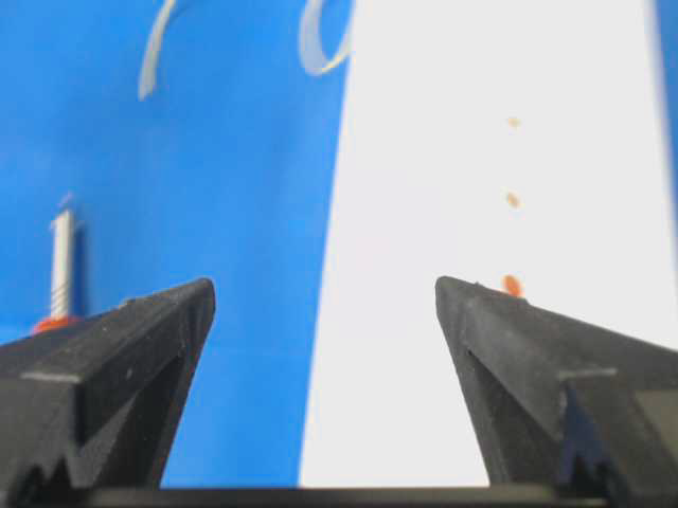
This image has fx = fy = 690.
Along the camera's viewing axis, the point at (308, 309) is 402 mm out.
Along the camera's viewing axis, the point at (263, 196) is 434 mm out.
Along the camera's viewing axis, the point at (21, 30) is 483 mm out.
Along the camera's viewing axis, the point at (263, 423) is 371 mm out.
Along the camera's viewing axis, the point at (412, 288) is 410 mm out.
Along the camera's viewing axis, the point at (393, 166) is 448 mm out.
